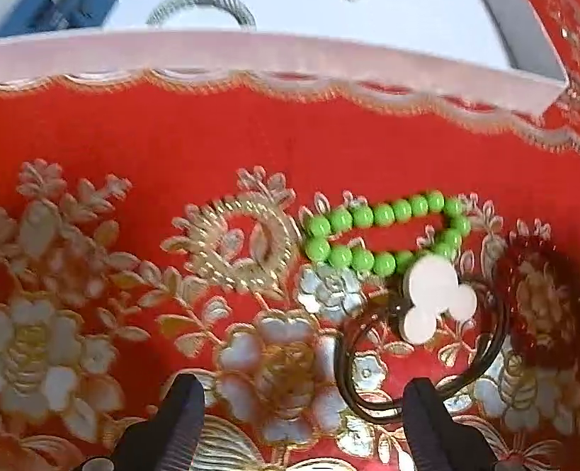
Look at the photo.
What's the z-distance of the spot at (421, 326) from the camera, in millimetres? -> approx. 163 mm
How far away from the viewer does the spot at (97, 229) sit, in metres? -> approx. 0.17 m
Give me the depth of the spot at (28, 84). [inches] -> approx. 8 in
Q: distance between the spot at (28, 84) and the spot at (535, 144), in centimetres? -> approx. 29 cm
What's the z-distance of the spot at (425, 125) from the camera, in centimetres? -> approx. 22 cm
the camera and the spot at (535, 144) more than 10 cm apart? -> yes
